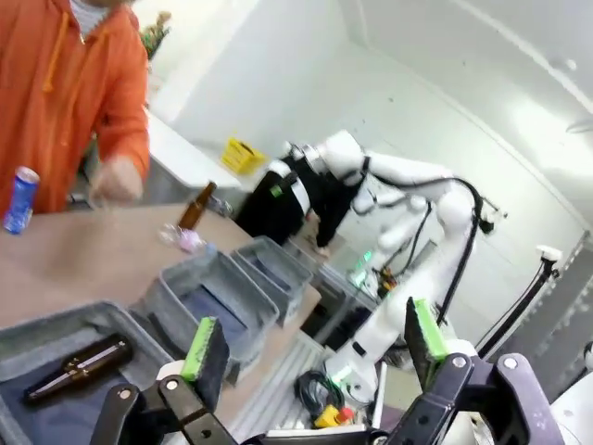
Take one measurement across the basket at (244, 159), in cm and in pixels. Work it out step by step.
True size: about 20.7 cm
Edge pixels: (234, 170), (248, 146)
Size in pixels = sqrt((248 - 234)^2 + (170 - 146)^2) = 28 px
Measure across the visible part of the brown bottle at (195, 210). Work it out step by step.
True size: about 15.9 cm
Edge pixels: (184, 228), (213, 183)
Size in pixels = sqrt((213 - 184)^2 + (228 - 183)^2) = 54 px
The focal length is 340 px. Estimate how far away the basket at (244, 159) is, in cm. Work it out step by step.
Distance from the camera = focal length * true size / size in pixels = 340 * 20.7 / 28 = 251.4 cm
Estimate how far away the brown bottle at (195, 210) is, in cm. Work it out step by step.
Distance from the camera = focal length * true size / size in pixels = 340 * 15.9 / 54 = 100.1 cm
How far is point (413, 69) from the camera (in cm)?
316.8
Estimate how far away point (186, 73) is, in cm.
207.0
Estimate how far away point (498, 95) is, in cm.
240.1
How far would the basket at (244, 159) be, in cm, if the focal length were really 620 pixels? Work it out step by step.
Distance from the camera = focal length * true size / size in pixels = 620 * 20.7 / 28 = 458.4 cm
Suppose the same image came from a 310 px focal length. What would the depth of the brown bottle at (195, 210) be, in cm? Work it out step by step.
Distance from the camera = focal length * true size / size in pixels = 310 * 15.9 / 54 = 91.3 cm
